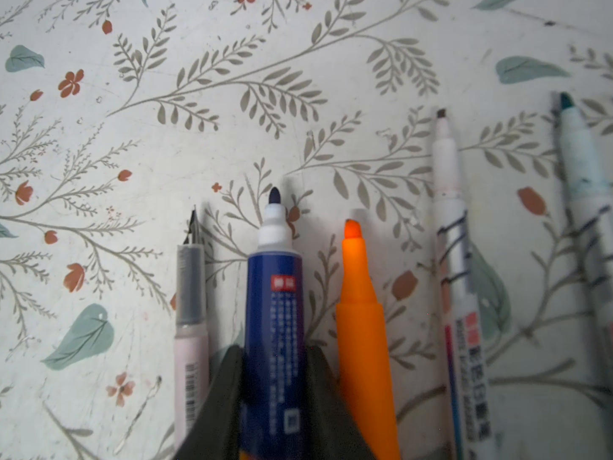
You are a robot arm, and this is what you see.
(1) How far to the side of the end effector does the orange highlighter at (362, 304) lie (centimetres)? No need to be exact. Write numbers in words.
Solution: right three centimetres
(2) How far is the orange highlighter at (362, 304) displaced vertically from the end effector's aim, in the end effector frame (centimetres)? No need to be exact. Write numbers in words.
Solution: up two centimetres
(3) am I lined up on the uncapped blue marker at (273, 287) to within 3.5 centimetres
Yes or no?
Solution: yes
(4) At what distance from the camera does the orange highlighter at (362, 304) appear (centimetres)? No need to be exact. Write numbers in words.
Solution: nine centimetres
